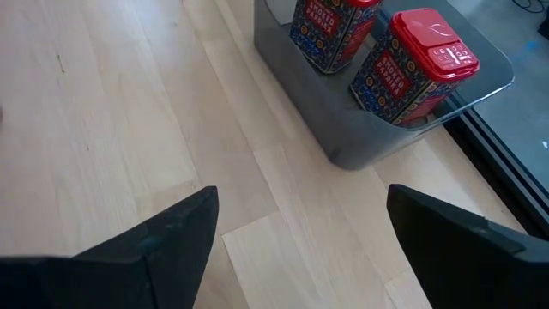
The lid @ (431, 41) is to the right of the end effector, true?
yep

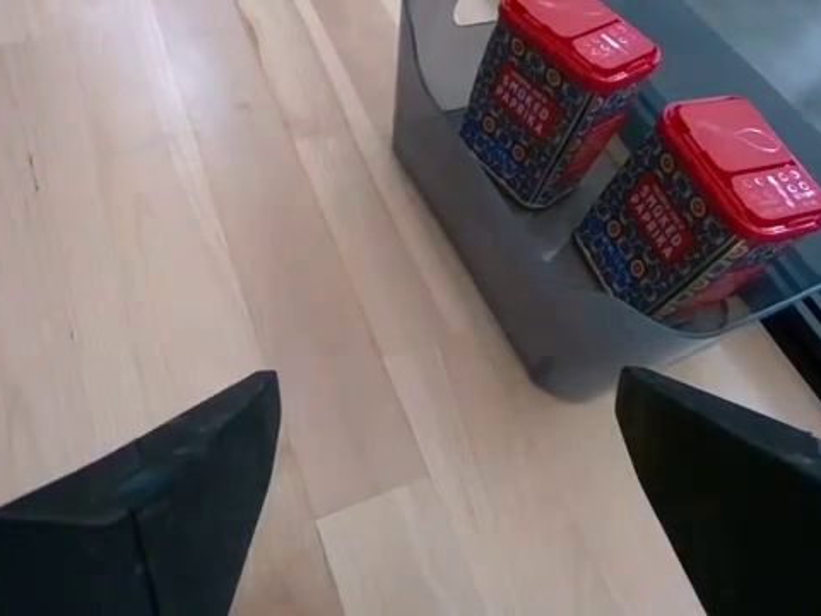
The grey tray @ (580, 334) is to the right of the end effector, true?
yep

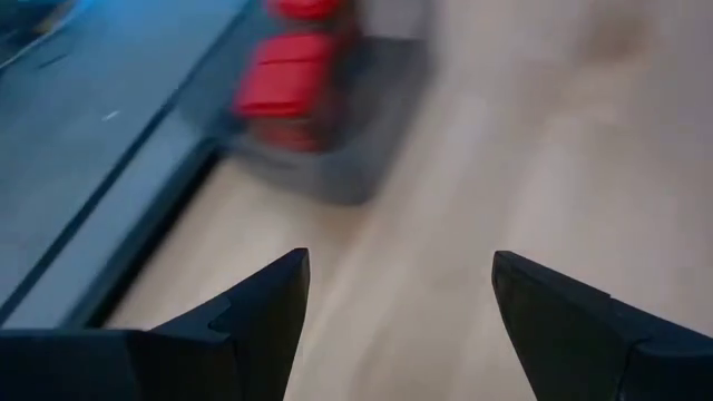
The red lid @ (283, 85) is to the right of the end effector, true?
nope

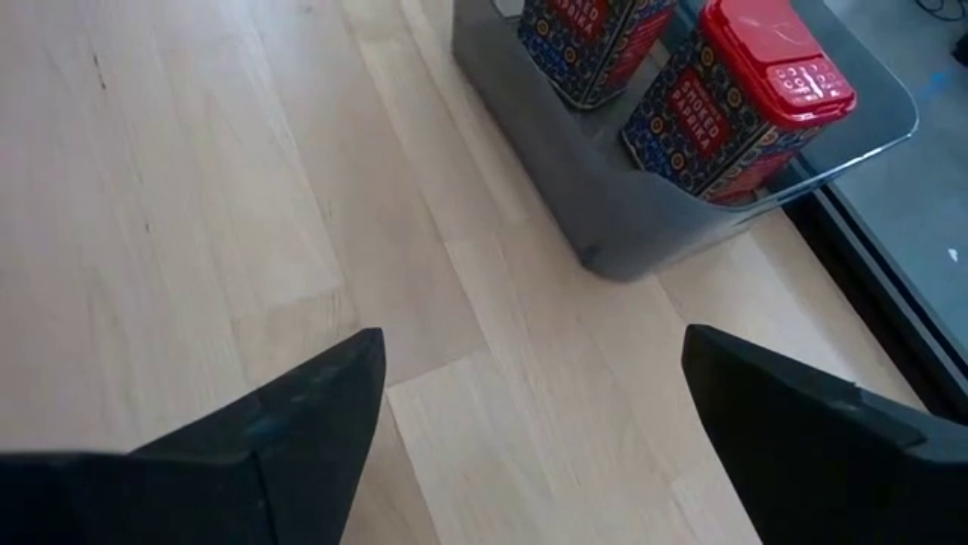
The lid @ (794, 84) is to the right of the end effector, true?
yep

